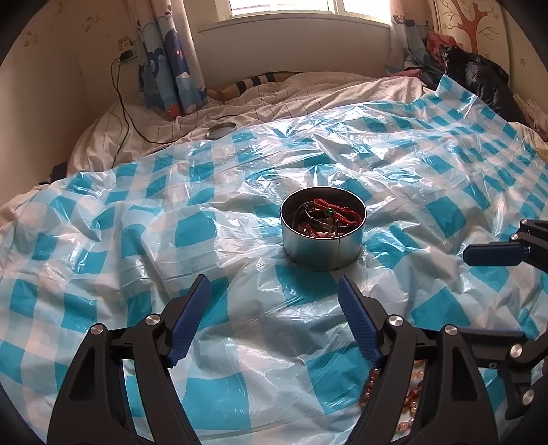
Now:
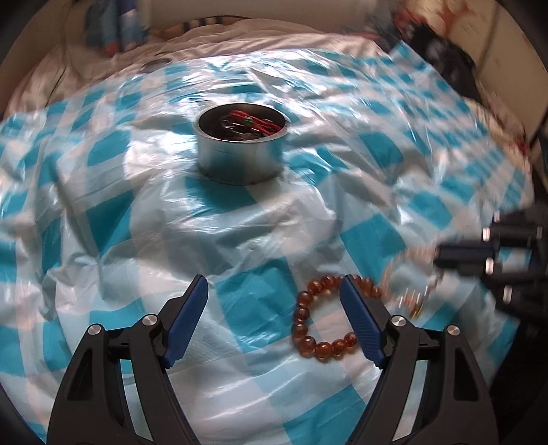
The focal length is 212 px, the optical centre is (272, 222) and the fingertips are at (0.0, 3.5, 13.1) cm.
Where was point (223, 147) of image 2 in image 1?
[310, 243]
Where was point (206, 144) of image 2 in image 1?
[293, 237]
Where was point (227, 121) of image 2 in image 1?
[308, 207]
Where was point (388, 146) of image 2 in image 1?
[452, 211]
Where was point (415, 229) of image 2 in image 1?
[475, 296]
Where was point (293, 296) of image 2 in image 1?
[368, 370]
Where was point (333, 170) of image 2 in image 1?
[405, 251]
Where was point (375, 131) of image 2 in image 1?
[439, 197]
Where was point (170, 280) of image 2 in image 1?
[267, 358]
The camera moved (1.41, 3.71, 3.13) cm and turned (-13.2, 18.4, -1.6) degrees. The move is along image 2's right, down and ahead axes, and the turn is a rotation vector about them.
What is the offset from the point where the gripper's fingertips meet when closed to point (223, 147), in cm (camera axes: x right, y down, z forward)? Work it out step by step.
Match in image 1: (310, 243)
Lens distortion: too large to triangulate
Estimated depth ≈ 16.9 cm
Right of the camera ≈ -4.2 cm
Down from the camera ≈ -6.4 cm
From the fingertips = (right, down, depth) - fingertips = (-4.2, -6.4, 16.9) - (0.0, 3.5, 13.1) = (-4.2, -9.9, 3.8) cm
Would the fingertips close on that exact spot? no
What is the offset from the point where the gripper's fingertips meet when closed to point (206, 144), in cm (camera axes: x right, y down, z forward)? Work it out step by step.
Match in image 1: (293, 237)
Lens distortion: too large to triangulate
Estimated depth ≈ 17.2 cm
Right of the camera ≈ -5.8 cm
Down from the camera ≈ -7.0 cm
From the fingertips = (right, down, depth) - fingertips = (-5.8, -7.0, 17.2) - (0.0, 3.5, 13.1) = (-5.8, -10.5, 4.1) cm
Would the fingertips close on that exact spot? no
